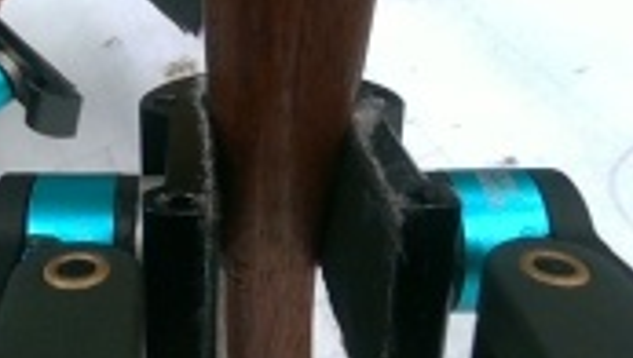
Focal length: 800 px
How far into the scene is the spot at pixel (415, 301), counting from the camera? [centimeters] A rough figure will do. 8 cm.
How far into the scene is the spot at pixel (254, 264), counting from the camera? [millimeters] 98 mm.
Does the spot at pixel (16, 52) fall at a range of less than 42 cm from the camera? Yep.
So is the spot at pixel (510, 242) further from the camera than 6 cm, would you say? Yep.
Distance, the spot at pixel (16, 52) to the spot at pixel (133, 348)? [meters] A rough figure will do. 0.18 m.
